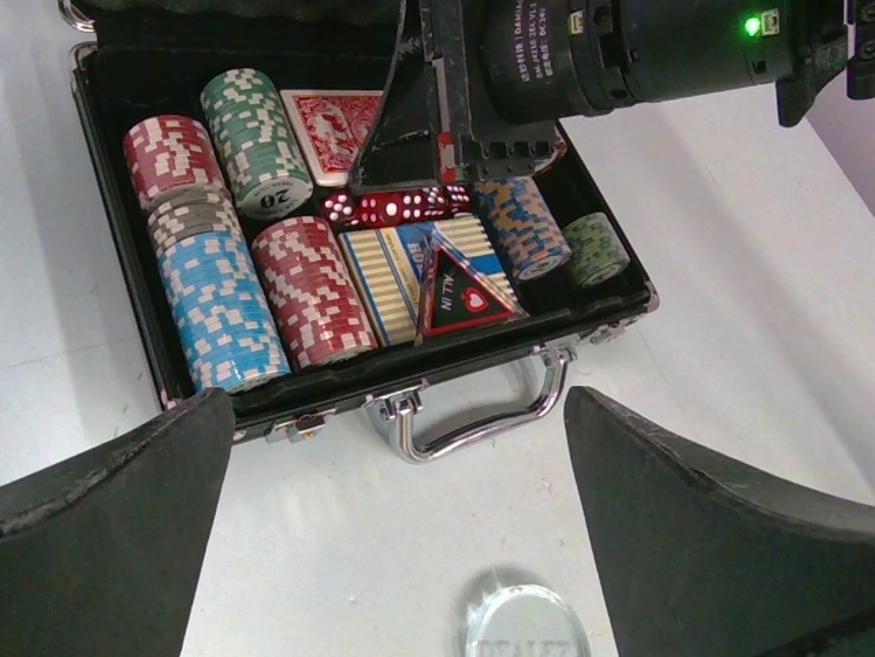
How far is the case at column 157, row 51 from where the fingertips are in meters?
0.239 m
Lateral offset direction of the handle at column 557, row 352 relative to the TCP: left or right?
right
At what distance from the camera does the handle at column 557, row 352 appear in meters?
0.324 m
